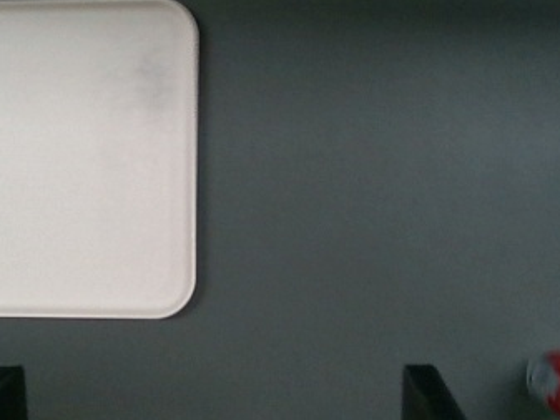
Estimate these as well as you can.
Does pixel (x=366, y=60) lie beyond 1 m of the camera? no
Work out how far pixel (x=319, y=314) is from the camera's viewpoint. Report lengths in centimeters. Its depth is about 55.2 cm.
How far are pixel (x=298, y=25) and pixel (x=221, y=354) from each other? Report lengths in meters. Just about 0.287 m.
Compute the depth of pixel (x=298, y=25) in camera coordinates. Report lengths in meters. About 0.539 m from the camera.
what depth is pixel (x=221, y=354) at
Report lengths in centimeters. Approximately 55.1 cm.
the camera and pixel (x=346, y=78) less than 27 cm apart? no
